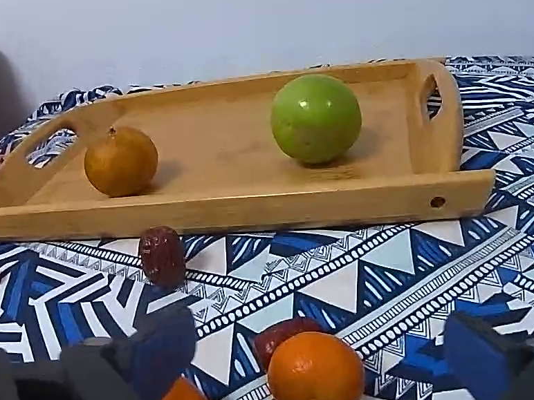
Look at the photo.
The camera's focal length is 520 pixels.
### A curtain is raised over the photo from its bottom edge. Which of the green apple at (315, 119) or the bright orange at (315, 376) gets covered first?
the bright orange

### Judging sizes from this photo as if everything were the same distance away, would you overestimate or underestimate the size of the green apple at (315, 119) relative to the bright orange at (315, 376)?
underestimate

